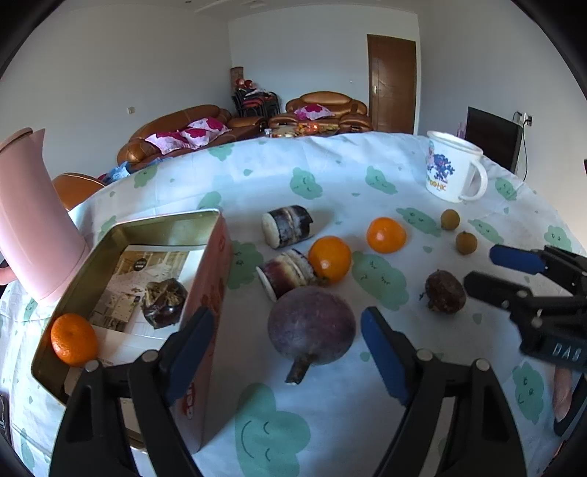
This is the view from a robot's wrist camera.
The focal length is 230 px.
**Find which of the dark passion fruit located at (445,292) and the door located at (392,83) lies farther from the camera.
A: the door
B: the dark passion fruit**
A

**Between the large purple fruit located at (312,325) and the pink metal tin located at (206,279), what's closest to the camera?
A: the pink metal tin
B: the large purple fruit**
B

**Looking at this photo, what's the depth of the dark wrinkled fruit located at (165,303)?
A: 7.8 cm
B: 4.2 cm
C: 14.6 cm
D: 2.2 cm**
C

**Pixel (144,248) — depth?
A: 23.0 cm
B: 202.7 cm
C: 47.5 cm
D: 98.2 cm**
A

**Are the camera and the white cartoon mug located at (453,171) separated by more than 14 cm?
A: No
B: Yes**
B

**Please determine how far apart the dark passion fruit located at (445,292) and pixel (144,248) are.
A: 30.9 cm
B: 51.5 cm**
A

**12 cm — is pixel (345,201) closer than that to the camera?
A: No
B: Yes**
A

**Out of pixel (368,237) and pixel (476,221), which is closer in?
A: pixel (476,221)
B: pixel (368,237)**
B

